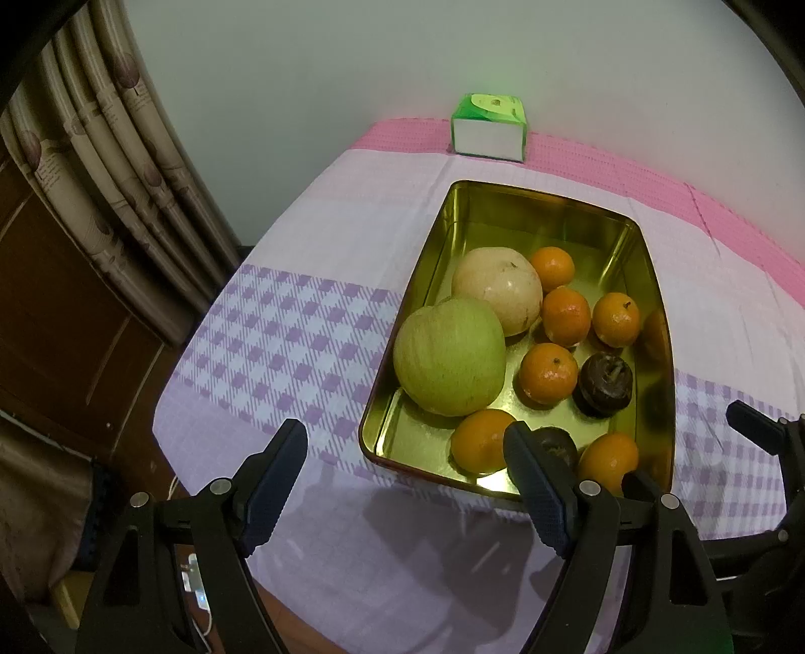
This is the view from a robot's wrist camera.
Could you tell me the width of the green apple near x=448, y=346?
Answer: 2.3 inches.
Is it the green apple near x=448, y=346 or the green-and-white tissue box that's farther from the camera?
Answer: The green-and-white tissue box.
